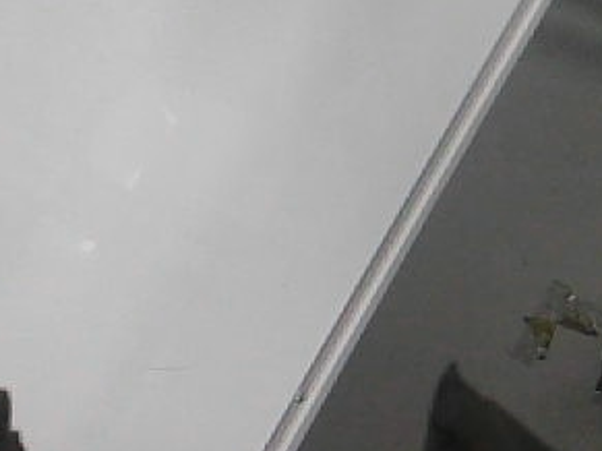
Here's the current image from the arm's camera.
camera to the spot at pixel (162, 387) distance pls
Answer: Approx. 15.2 inches
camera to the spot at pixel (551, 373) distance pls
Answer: Approx. 44.4 inches
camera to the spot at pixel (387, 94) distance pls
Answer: Approx. 17.3 inches
